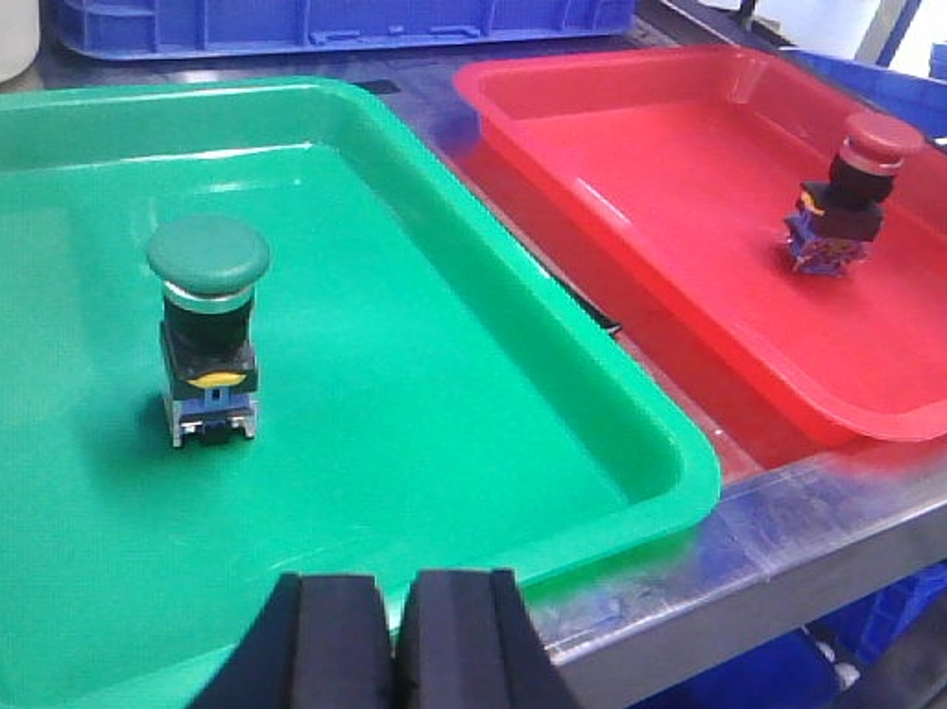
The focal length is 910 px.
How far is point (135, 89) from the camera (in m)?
0.454
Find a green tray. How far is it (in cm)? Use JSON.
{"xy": [76, 567], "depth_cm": 27.9}
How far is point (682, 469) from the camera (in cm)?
31.2
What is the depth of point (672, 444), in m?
0.321
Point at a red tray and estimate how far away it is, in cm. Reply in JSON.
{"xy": [650, 167], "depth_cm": 54.0}
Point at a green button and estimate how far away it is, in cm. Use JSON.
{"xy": [207, 253], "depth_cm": 28.2}
